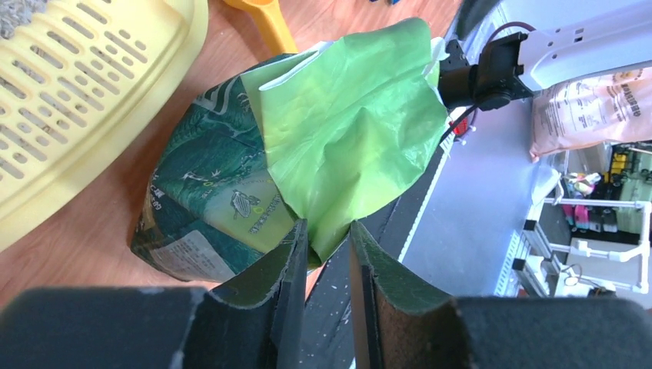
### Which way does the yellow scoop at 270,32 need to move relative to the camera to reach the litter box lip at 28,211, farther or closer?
closer

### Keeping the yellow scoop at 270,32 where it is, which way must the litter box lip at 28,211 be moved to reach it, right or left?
right

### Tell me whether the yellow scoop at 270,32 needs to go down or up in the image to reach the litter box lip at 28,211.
down

